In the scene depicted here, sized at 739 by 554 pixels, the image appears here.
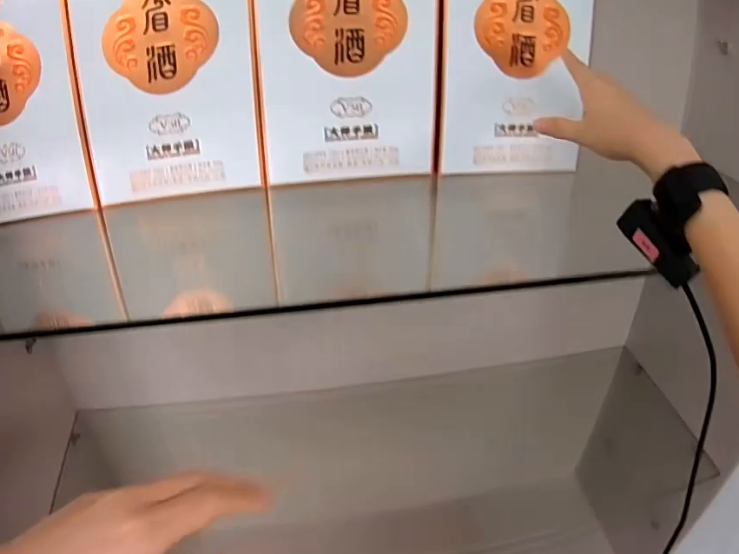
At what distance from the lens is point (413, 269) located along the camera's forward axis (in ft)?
2.027

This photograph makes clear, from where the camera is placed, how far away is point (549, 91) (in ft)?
1.744

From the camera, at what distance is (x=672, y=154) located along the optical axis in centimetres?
32.0

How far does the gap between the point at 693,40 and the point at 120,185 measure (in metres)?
0.816

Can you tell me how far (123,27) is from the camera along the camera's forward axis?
0.414 m

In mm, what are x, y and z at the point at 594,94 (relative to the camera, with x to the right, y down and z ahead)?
(176, -143, 374)

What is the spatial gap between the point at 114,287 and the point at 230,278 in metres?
0.133

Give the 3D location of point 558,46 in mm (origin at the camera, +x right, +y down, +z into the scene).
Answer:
(201, -245, 504)

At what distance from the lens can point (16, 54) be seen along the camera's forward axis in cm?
39.4

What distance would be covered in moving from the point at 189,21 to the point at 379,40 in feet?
0.582

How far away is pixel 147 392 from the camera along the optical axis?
72.7cm

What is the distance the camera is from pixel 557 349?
90.8 cm

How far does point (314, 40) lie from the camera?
1.507 ft

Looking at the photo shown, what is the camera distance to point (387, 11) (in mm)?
456

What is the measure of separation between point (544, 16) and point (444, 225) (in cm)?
25.9

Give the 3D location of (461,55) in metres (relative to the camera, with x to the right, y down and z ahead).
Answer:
(0.092, -0.220, 0.495)
